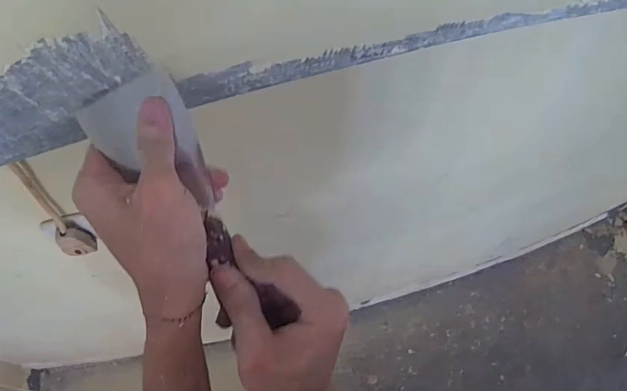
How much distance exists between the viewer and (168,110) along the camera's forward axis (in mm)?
251

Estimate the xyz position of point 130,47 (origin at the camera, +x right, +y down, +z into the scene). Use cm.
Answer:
(-9.7, -8.2, 22.7)

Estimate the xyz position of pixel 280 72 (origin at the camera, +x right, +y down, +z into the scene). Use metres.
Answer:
(-0.019, -0.077, 0.283)

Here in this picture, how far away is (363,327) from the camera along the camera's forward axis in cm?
139.6

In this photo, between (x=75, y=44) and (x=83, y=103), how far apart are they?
0.151 feet

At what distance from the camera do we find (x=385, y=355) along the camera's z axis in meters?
1.375

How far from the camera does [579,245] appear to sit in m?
1.516

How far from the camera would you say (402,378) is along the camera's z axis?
134.5 centimetres

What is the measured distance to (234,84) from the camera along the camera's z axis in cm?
27.9

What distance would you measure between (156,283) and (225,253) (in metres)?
0.051

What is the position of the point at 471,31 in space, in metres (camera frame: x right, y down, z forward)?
(0.117, -0.111, 0.299)

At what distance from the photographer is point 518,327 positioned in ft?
4.646

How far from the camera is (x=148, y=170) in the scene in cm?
23.7

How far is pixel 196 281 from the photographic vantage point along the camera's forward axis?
0.253 metres
